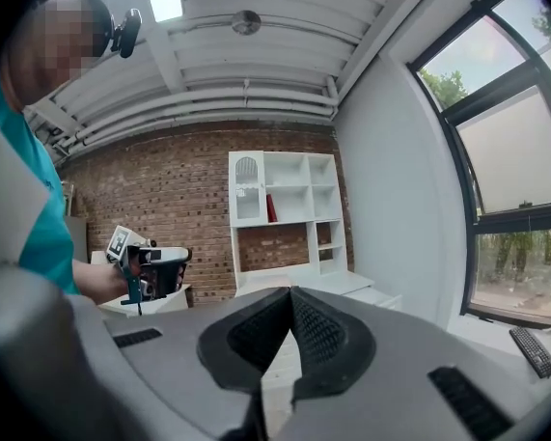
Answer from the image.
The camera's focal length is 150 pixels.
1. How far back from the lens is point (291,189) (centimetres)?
135.5 centimetres.
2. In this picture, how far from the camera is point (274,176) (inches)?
57.9 inches.
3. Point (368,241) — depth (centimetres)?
134.5 centimetres.
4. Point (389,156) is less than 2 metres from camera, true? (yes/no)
Yes.
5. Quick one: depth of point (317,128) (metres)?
1.688 metres.
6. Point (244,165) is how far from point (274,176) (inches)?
14.7 inches.
